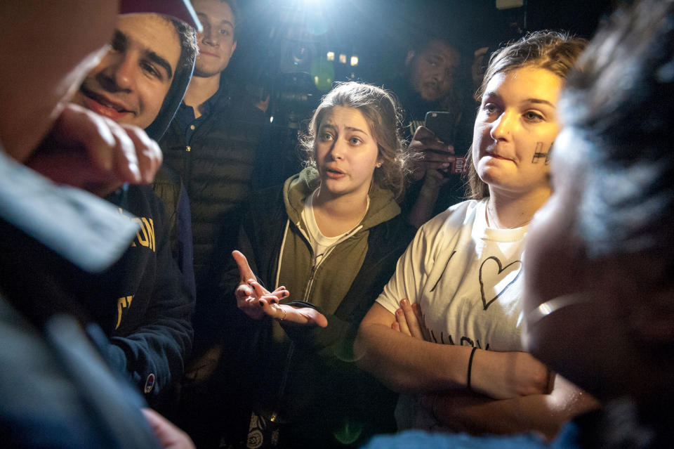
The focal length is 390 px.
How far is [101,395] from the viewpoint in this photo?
11.5 inches

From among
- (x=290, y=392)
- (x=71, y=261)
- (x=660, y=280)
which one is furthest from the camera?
(x=290, y=392)

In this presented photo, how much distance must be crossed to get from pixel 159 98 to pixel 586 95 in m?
0.65

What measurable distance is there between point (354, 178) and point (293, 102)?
30cm

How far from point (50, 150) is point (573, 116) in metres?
0.51

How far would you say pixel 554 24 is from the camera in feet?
4.39

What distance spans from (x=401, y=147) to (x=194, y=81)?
67cm

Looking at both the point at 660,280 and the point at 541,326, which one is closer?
the point at 660,280

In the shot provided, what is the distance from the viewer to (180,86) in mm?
731

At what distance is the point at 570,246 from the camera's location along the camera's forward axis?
0.37 metres

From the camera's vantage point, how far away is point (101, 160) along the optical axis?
40 centimetres

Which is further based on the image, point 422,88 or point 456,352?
point 422,88

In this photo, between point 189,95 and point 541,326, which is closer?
point 541,326

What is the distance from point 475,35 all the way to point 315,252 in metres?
1.21

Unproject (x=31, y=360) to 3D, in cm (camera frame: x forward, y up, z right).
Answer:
(26, -9, -21)

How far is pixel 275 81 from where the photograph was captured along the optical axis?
1.18 m

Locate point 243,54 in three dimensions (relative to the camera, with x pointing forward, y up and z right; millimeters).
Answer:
(1220, 534, -295)

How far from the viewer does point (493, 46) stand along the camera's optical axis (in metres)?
1.21

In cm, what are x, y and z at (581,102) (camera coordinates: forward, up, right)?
(37, 12, 23)

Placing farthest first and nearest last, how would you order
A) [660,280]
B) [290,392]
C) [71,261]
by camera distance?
1. [290,392]
2. [71,261]
3. [660,280]

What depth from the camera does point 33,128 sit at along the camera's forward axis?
0.35m

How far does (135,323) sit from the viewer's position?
0.77 m

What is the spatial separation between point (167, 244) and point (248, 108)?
0.55 metres
